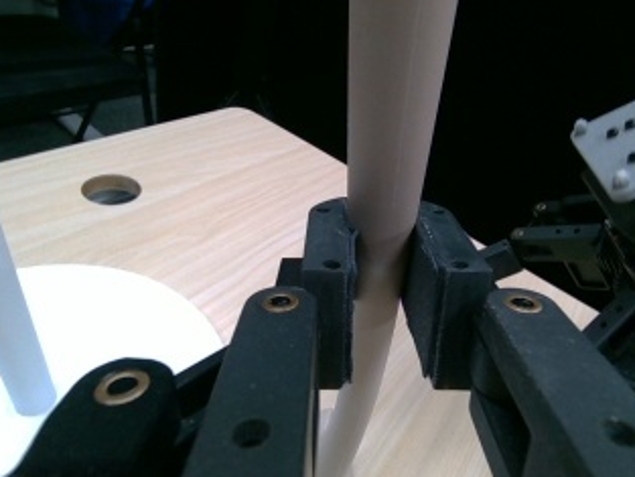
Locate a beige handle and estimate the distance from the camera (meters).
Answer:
(384,167), 0.084 meters

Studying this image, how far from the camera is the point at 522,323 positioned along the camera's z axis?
0.067m

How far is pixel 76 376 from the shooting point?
0.852 feet

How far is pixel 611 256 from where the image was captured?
210mm

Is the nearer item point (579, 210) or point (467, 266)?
point (467, 266)

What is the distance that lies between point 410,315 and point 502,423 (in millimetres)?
34

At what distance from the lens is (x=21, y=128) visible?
154.0 cm

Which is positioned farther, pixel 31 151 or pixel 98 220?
pixel 31 151

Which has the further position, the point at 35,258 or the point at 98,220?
the point at 98,220

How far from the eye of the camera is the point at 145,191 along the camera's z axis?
1.402 feet

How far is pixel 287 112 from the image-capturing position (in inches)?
62.33

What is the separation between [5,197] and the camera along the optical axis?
1.244 ft

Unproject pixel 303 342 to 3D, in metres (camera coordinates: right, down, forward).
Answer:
(-0.002, 0.015, 0.066)

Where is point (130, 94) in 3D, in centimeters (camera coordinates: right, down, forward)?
(-47.6, -36.9, 115.0)

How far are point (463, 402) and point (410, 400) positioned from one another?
0.139ft

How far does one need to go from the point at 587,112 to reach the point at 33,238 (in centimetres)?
111.7

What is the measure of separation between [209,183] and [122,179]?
0.082m

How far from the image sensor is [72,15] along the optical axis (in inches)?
61.04
